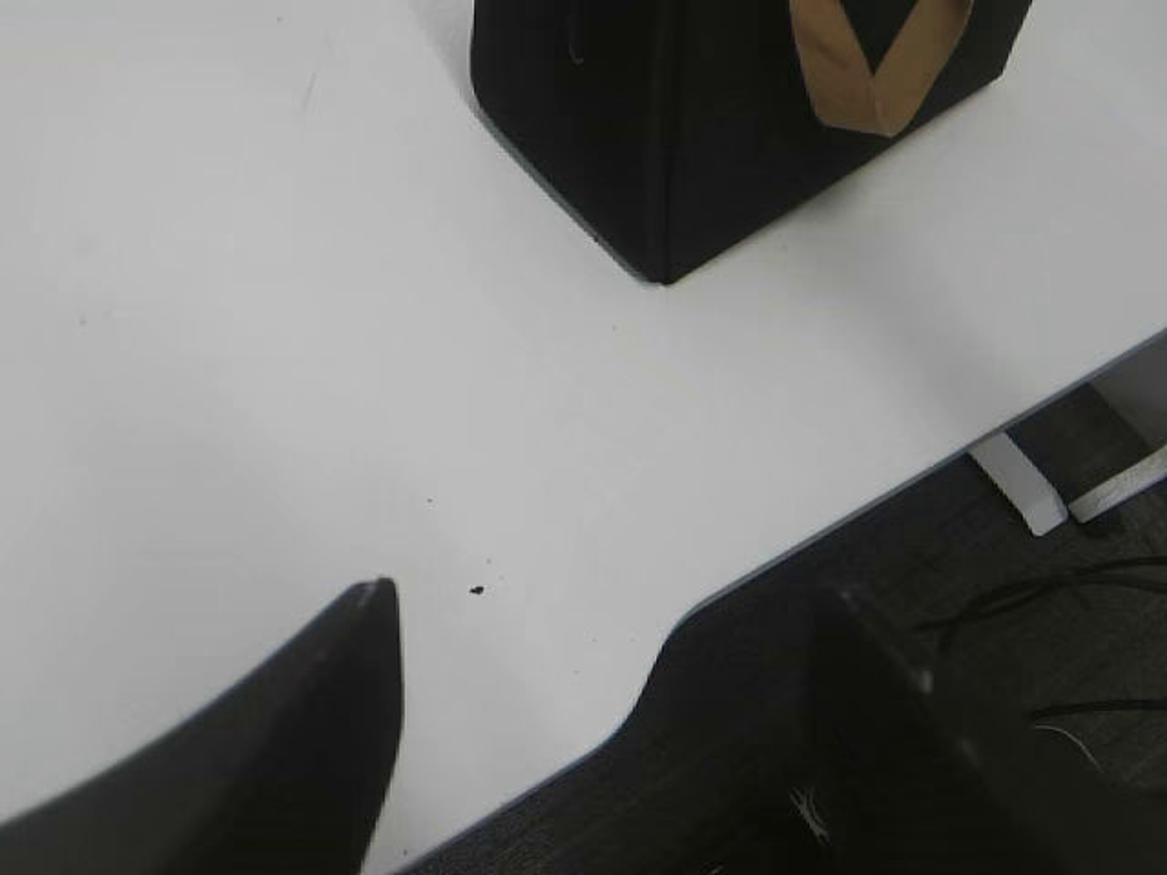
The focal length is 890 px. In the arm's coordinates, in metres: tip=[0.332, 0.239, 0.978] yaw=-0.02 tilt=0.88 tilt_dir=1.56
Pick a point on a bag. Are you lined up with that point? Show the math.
Bag: at (691, 108)
Spot straight below the gripper: (597, 811)
Offset right in the picture ~ 0.036 m
Offset up in the picture ~ 0.236 m
Picture right, in the arm's axes = (cos(yaw), sin(yaw)) = (cos(-0.02), sin(-0.02)) = (1.000, -0.020)
Picture up, in the arm's axes = (-sin(yaw), cos(yaw)) = (0.020, 1.000)
Move = offset right * picture right + offset up * picture up = 0.036 * (1.000, -0.020) + 0.236 * (0.020, 1.000) = (0.041, 0.235) m
Target = tip + move = (0.332, 0.239) + (0.041, 0.235) = (0.373, 0.474) m
Length of the move = sqrt(0.041**2 + 0.235**2) = 0.239 m
Lined up (within 0.02 m)? 0.239 >= 0.02, so no
